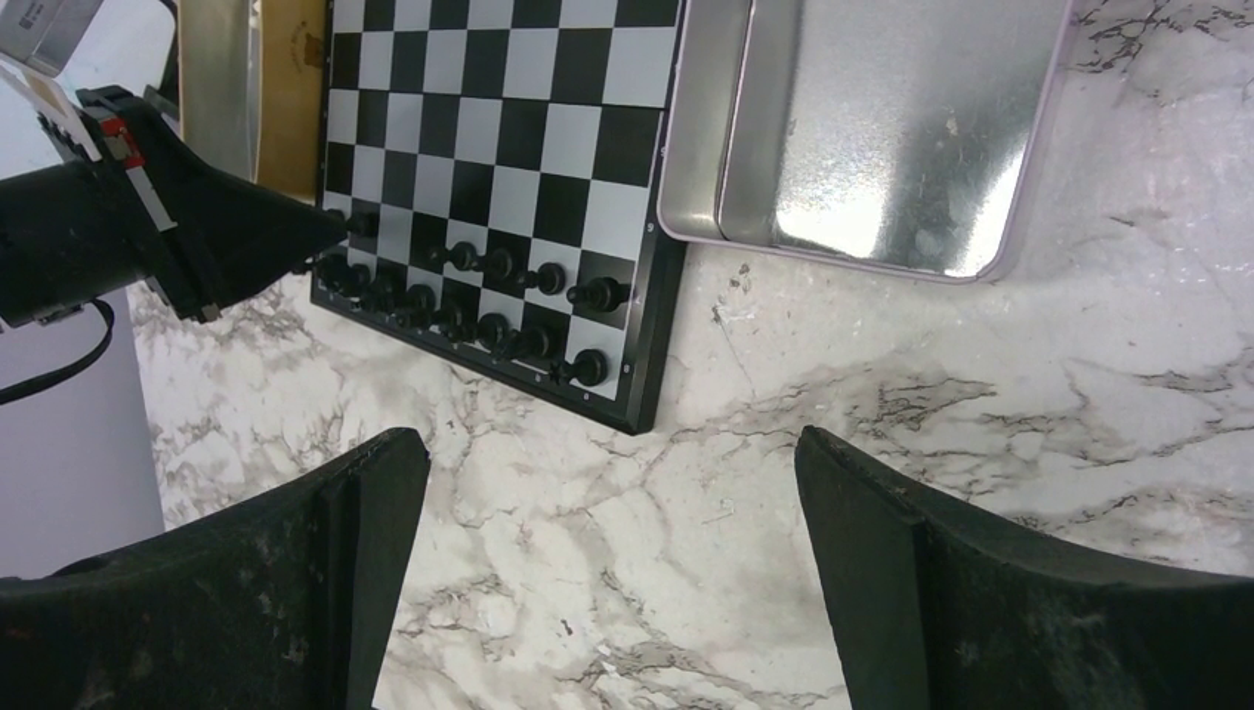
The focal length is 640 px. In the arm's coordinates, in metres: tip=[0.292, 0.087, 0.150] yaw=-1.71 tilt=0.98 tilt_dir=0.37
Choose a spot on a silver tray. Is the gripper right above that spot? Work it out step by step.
Silver tray: pixel (859, 110)
Spot straight below the gripper: (816, 387)
Offset right in the picture: about 0.019 m
Offset up in the picture: about 0.105 m
Picture right, in the arm's axes = (cos(yaw), sin(yaw)) = (cos(-1.71), sin(-1.71)) = (-0.139, -0.990)
Picture up, in the arm's axes = (-sin(yaw), cos(yaw)) = (0.990, -0.139)
Move = offset right * picture right + offset up * picture up = 0.019 * (-0.139, -0.990) + 0.105 * (0.990, -0.139) = (0.101, -0.033) m
Target = tip + move = (0.292, 0.087) + (0.101, -0.033) = (0.393, 0.054) m
Length of the move = sqrt(0.101^2 + (-0.033)^2) = 0.106 m
Lined up (within 0.02 m)? 0.106 >= 0.02, so no
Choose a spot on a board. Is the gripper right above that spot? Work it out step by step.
Board: pixel (499, 96)
Spot straight below the gripper: (816, 387)
Offset right in the picture: about -0.153 m
Offset up in the picture: about 0.140 m
Picture right, in the arm's axes = (cos(yaw), sin(yaw)) = (cos(-1.71), sin(-1.71)) = (-0.139, -0.990)
Picture up, in the arm's axes = (-sin(yaw), cos(yaw)) = (0.990, -0.139)
Move = offset right * picture right + offset up * picture up = -0.153 * (-0.139, -0.990) + 0.140 * (0.990, -0.139) = (0.160, 0.132) m
Target = tip + move = (0.292, 0.087) + (0.160, 0.132) = (0.452, 0.219) m
Length of the move = sqrt(0.160^2 + 0.132^2) = 0.207 m
Lined up (within 0.02 m)? 0.207 >= 0.02, so no
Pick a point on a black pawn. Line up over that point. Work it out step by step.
Black pawn: pixel (602, 295)
Spot straight below the gripper: (816, 387)
Offset right in the picture: about -0.088 m
Offset up in the picture: about 0.039 m
Picture right, in the arm's axes = (cos(yaw), sin(yaw)) = (cos(-1.71), sin(-1.71)) = (-0.139, -0.990)
Picture up, in the arm's axes = (-sin(yaw), cos(yaw)) = (0.990, -0.139)
Move = offset right * picture right + offset up * picture up = -0.088 * (-0.139, -0.990) + 0.039 * (0.990, -0.139) = (0.051, 0.082) m
Target = tip + move = (0.292, 0.087) + (0.051, 0.082) = (0.343, 0.169) m
Length of the move = sqrt(0.051^2 + 0.082^2) = 0.097 m
Lined up to begin with (within 0.02 m)? 0.097 >= 0.02, so no
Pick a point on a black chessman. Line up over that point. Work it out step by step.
Black chessman: pixel (586, 370)
Spot straight below the gripper: (816, 387)
Offset right in the picture: about -0.100 m
Offset up in the picture: about 0.005 m
Picture right, in the arm's axes = (cos(yaw), sin(yaw)) = (cos(-1.71), sin(-1.71)) = (-0.139, -0.990)
Picture up, in the arm's axes = (-sin(yaw), cos(yaw)) = (0.990, -0.139)
Move = offset right * picture right + offset up * picture up = -0.100 * (-0.139, -0.990) + 0.005 * (0.990, -0.139) = (0.019, 0.098) m
Target = tip + move = (0.292, 0.087) + (0.019, 0.098) = (0.311, 0.185) m
Length of the move = sqrt(0.019^2 + 0.098^2) = 0.100 m
Lined up to begin with (within 0.02 m)? 0.100 >= 0.02, so no
